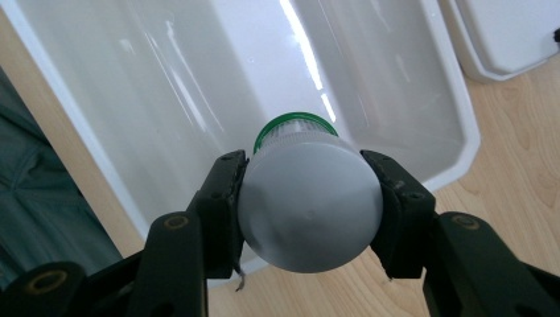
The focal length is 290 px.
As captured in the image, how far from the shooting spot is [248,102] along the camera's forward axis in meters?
0.259

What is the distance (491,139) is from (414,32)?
0.416 ft

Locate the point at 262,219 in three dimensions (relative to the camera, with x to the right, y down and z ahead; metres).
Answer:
(-0.005, 0.018, 0.083)

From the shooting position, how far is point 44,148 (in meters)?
0.357

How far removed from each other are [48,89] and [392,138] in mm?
315

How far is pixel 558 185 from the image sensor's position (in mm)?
275

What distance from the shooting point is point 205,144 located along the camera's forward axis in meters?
0.267

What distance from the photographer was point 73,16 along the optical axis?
239 millimetres

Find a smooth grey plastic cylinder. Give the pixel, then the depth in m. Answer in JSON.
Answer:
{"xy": [308, 214], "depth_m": 0.081}

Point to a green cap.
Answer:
[299,115]

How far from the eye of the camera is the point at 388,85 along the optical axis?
9.96 inches

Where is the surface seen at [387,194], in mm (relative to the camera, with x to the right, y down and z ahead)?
(30, 10, 80)

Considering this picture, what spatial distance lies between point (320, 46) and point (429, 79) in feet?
0.319

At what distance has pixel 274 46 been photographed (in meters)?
0.250

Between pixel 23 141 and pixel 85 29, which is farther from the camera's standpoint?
pixel 23 141

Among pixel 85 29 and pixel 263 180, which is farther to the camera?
pixel 85 29

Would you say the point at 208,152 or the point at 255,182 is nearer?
the point at 255,182

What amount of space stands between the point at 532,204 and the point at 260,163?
323 millimetres

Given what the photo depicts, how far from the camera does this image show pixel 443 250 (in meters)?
0.064
